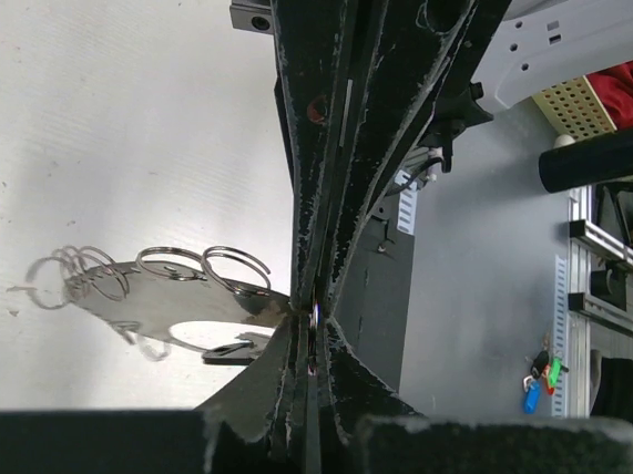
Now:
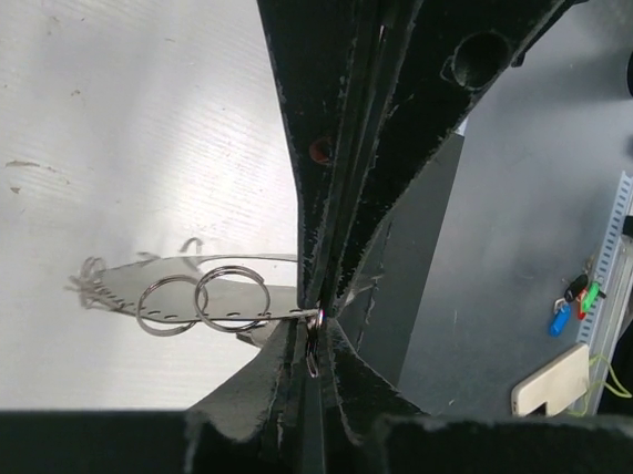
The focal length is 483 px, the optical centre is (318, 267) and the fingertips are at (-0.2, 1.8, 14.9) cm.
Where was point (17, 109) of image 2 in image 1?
[19, 240]
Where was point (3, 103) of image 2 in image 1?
[7, 236]
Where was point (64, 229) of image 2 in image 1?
[59, 347]
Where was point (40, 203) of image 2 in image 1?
[37, 324]
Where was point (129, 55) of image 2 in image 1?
[118, 188]
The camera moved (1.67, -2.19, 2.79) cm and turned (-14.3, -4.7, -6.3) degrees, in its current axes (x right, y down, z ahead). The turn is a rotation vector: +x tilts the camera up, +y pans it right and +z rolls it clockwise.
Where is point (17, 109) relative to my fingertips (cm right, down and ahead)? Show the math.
Same point in image 1: (19, 240)
Lens distortion: small
With the camera's turn undone = (19, 240) rotated by (14.3, 4.7, 6.3) degrees = (68, 88)
Shift in x = 68 − 17 = 51 px
Pixels from centre = 68 − 318 = -250 px
Depth = (focal length × move right − pixels from centre × move ahead) / shift = (483 × 1.67 − (-250) × 2.79) / 51 = (806.61 − (-697.5)) / 51 = 1504.11 / 51 = 29.5 cm
Right of the camera ≈ -18.7 cm
Down from the camera ≈ -9.8 cm
From the fingertips = (right, down, depth) − fingertips = (-18.7, -9.8, 29.5) − (-0.2, 1.8, 14.9) = (-18.5, -11.6, 14.6) cm
Between the fingers? no
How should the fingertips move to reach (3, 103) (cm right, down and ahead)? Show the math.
Same point in image 1: (7, 236)
Lens distortion: small
With the camera's turn undone = (7, 236) rotated by (14.3, 4.7, 6.3) degrees = (57, 82)
Shift in x = 57 − 3 = 54 px
Pixels from centre = 57 − 318 = -261 px
Depth = (focal length × move right − pixels from centre × move ahead) / shift = (483 × 1.67 − (-261) × 2.79) / 54 = (806.61 − (-728.19)) / 54 = 1534.8 / 54 = 28.4 cm
Right of the camera ≈ -18.7 cm
Down from the camera ≈ -9.8 cm
From the fingertips = (right, down, depth) − fingertips = (-18.7, -9.8, 28.4) − (-0.2, 1.8, 14.9) = (-18.5, -11.6, 13.5) cm
Between the fingers? no
